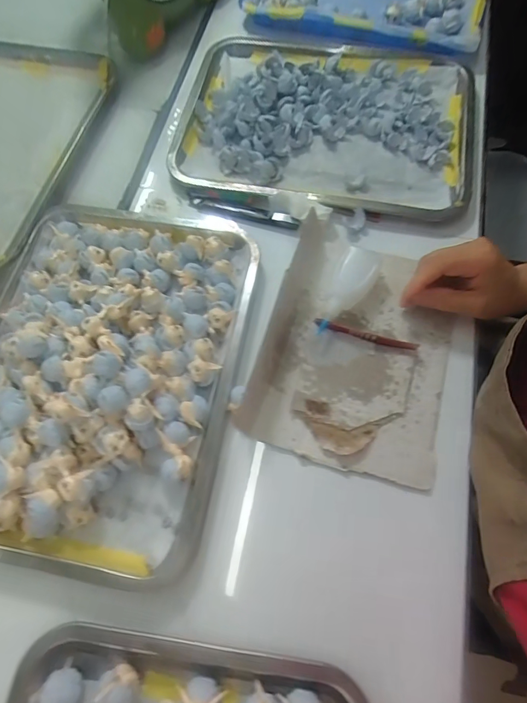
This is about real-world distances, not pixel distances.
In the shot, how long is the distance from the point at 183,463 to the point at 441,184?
1.386 feet

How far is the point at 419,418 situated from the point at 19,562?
0.361 meters

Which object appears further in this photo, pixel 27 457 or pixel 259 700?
pixel 27 457

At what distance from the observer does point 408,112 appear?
0.487 m

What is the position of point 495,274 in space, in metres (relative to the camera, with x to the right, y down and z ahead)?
(0.211, -0.070, 0.355)

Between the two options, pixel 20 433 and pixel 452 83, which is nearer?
pixel 20 433

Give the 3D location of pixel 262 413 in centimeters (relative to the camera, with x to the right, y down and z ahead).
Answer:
(-0.1, 5.8, 36.2)

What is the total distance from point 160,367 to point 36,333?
11.4 cm

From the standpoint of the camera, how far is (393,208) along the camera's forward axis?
437 millimetres

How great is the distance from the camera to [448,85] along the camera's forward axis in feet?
1.756

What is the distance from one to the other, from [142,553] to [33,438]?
0.134 metres

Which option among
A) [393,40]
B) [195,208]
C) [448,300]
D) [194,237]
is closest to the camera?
[448,300]

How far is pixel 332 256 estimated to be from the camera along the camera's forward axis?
0.429m

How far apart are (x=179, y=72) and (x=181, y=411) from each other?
471 mm

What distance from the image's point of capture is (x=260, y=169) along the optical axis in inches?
17.77

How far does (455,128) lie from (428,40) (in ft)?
0.495

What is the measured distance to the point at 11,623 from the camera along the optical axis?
1.035 feet

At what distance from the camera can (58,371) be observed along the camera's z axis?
35.1 cm

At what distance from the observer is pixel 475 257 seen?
0.354 meters

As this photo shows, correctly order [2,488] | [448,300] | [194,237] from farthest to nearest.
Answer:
[194,237]
[448,300]
[2,488]

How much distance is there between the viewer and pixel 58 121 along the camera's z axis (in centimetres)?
51.7

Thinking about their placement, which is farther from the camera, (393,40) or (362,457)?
(393,40)

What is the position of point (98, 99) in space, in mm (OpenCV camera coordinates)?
(-208, -317, 492)
